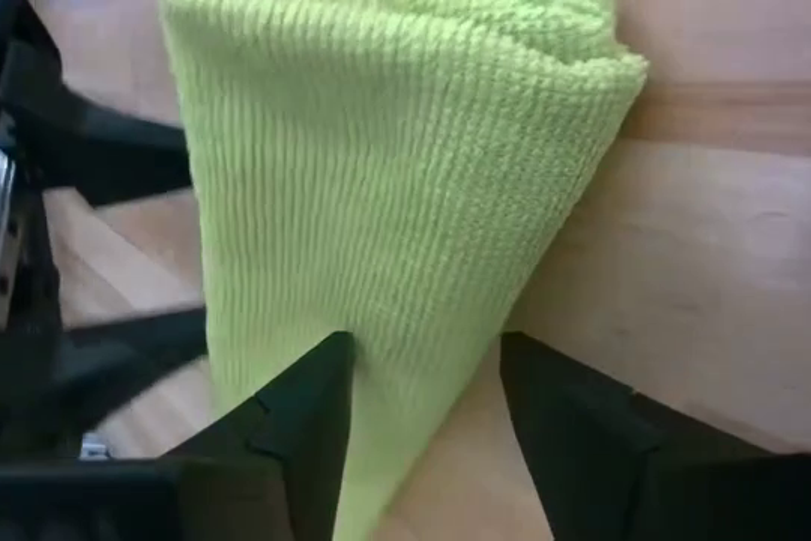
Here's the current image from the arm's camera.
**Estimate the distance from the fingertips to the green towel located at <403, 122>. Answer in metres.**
Approximately 0.050 metres.

